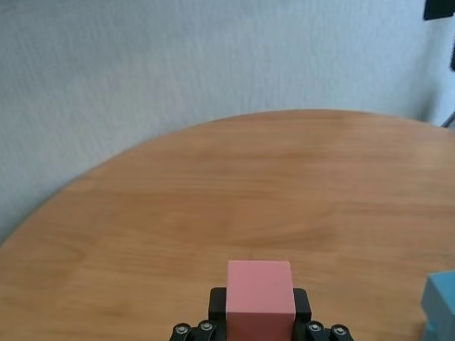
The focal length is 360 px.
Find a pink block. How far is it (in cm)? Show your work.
Location: (261, 301)
Opposite edges: (226, 304), (294, 304)
Apparent size = 294 - 226 = 68 px
Actual size ≈ 2.9 cm
Distance = focal length · actual size / apparent size = 360 · 2.9 / 68 = 15.4 cm
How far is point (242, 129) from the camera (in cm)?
53.9
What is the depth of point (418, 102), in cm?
149.4
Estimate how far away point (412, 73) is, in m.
1.330
